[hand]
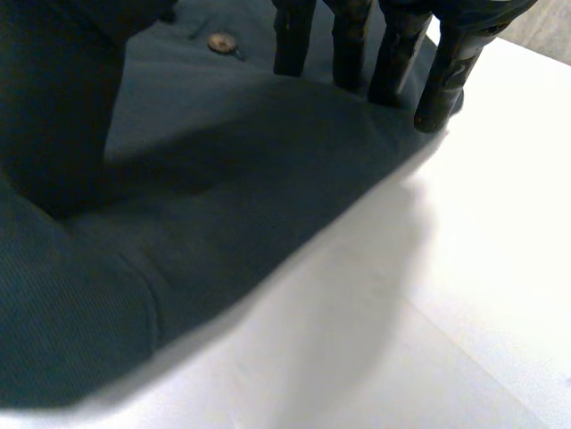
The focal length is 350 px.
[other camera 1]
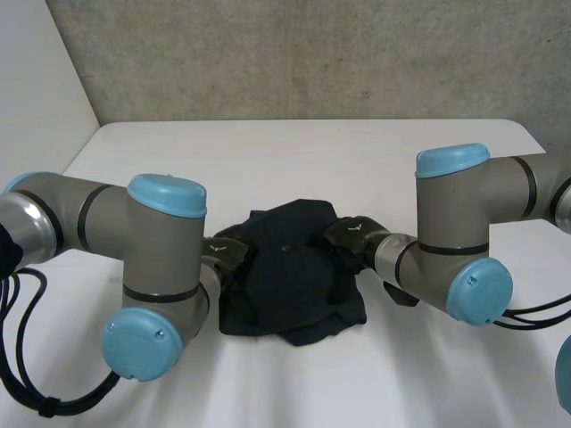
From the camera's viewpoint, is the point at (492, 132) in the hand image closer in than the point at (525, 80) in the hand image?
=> yes
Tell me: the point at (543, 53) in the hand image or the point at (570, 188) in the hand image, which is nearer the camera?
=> point at (570, 188) in the hand image
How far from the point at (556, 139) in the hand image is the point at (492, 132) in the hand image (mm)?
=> 67
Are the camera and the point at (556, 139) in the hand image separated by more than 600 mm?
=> no
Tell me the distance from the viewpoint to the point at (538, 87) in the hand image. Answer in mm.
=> 422
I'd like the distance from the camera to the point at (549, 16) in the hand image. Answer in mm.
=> 486
